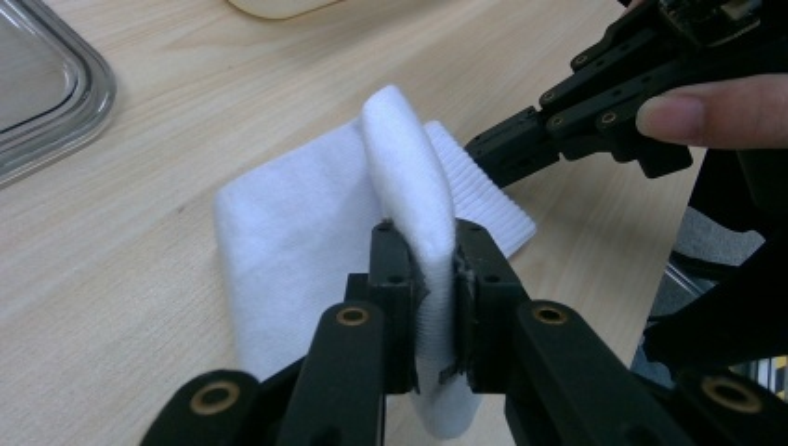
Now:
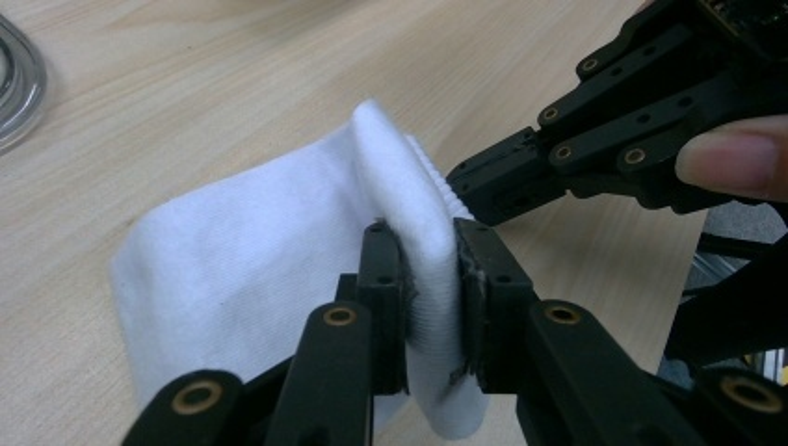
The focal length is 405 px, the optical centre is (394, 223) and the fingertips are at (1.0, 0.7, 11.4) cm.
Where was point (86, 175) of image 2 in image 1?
[145, 169]
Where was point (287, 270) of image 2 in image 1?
[318, 247]
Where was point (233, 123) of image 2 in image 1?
[266, 131]
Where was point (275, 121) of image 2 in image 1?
[302, 131]
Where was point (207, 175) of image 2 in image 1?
[244, 171]
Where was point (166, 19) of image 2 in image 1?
[211, 43]
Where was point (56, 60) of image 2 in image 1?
[122, 74]
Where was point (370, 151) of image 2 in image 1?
[378, 149]
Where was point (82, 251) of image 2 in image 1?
[142, 232]
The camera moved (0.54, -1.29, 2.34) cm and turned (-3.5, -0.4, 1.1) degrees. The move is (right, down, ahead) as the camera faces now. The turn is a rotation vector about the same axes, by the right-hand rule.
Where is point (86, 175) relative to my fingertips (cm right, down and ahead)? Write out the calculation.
Same point in image 1: (145, 169)
Lens distortion: small
Corrected for the turn = (145, 169) rotated by (3.5, 0.4, -1.1) degrees = (145, 149)
Disparity in x = 145 - 86 = 59 px
Pixels from centre = 145 - 394 = -249 px
Depth = (focal length * move right - pixels from centre * move ahead) / disparity = (405 * 0.54 - (-249) * 2.34) / 59 = (218.7 - (-582.66)) / 59 = 801.36 / 59 = 13.6 cm
Right of the camera: about -10.5 cm
Down from the camera: about -1.6 cm
Offset = (right, down, depth) - fingertips = (-10.5, -1.6, 13.6) - (1.0, 0.7, 11.4) = (-11.5, -2.3, 2.2) cm
Between the fingers? no
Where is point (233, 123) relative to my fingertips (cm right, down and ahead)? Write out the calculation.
Same point in image 1: (266, 131)
Lens distortion: small
Corrected for the turn = (266, 131) rotated by (3.5, 0.4, -1.1) degrees = (265, 107)
Disparity in x = 265 - 233 = 32 px
Pixels from centre = 265 - 394 = -129 px
Depth = (focal length * move right - pixels from centre * move ahead) / disparity = (405 * 0.54 - (-129) * 2.34) / 32 = (218.7 - (-301.86)) / 32 = 520.56 / 32 = 16.3 cm
Right of the camera = (x - centre x) * depth / focal length = (233 - 394) * 16.3 / 405 = -6.5 cm
Down from the camera = (y - centre y) * depth / focal length = (123 - 223) * 16.3 / 405 = -4.0 cm
Offset = (right, down, depth) - fingertips = (-6.5, -4.0, 16.3) - (1.0, 0.7, 11.4) = (-7.5, -4.7, 4.9) cm
Between the fingers? no
